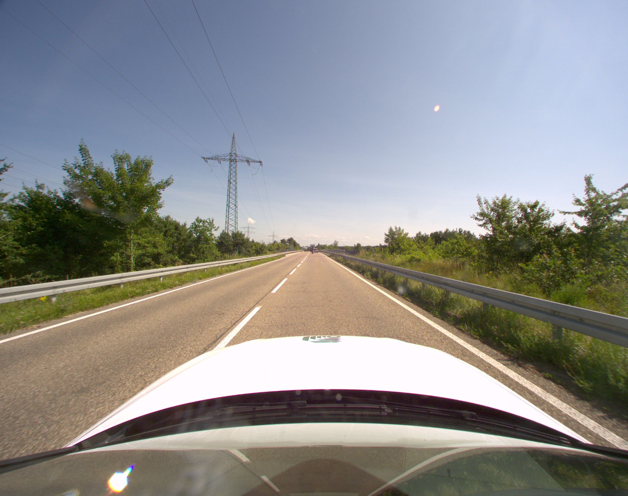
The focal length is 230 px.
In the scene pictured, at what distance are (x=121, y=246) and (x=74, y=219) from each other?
2690 millimetres

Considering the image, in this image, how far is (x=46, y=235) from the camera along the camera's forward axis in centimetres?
1373

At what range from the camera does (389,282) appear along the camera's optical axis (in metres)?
9.47

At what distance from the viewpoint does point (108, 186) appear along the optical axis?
12982 millimetres

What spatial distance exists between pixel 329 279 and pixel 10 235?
15744mm

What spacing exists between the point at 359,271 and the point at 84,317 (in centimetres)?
1227

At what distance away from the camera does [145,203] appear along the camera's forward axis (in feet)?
47.0

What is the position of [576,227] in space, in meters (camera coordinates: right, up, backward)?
(11.66, 0.87, -10.64)

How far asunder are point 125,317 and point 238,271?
36.3 ft

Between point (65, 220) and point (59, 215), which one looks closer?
point (65, 220)

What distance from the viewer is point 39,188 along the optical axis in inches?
541

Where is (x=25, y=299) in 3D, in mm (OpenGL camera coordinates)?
(-6343, -1138, -5087)

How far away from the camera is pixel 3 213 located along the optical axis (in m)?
10.9

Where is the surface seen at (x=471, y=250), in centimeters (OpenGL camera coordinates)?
(1098, -27, -1683)

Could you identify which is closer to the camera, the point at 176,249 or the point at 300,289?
the point at 300,289

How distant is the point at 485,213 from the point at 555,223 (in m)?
3.63

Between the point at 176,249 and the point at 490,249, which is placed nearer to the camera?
the point at 490,249

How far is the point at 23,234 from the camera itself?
12882 millimetres

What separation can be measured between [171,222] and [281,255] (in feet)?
61.7

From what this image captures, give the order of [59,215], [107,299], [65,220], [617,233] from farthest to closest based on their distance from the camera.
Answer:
1. [59,215]
2. [65,220]
3. [617,233]
4. [107,299]

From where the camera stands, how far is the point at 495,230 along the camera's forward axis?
1351 cm

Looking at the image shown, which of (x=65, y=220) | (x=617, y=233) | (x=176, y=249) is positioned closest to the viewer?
(x=617, y=233)

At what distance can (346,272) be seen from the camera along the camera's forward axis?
14.6 metres
